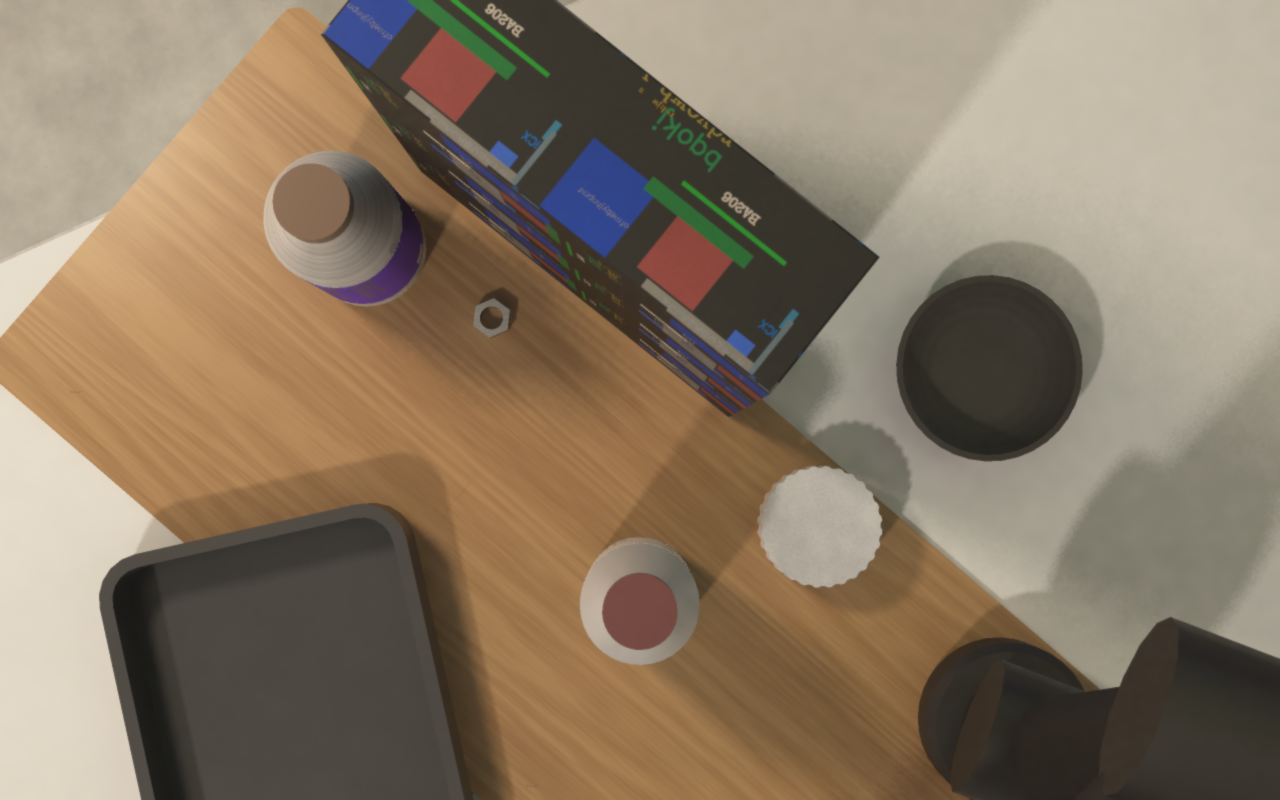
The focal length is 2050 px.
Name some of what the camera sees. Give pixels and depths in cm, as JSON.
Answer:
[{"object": "nut", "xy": [486, 306], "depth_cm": 95.3}, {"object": "bowl", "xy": [989, 368], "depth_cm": 96.0}]

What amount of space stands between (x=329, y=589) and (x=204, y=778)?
0.10 metres

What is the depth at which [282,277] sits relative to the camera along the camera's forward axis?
962 mm

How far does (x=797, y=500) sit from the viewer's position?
0.93 m

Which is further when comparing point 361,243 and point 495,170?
point 361,243

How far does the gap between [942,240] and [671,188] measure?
33.8 cm

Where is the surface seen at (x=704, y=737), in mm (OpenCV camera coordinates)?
(30, 157, 955)

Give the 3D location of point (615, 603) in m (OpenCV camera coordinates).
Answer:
(-0.010, 0.081, 0.813)

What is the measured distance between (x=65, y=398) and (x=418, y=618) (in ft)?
0.66

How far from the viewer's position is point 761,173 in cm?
65.5

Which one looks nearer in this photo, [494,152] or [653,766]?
[494,152]

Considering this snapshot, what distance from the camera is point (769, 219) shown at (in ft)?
2.15

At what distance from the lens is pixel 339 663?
95.3 centimetres

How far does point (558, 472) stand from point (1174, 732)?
16.50 inches

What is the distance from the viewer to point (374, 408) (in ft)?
3.15

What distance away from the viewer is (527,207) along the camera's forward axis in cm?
68.7

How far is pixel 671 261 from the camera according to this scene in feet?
2.15

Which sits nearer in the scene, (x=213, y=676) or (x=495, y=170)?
(x=495, y=170)
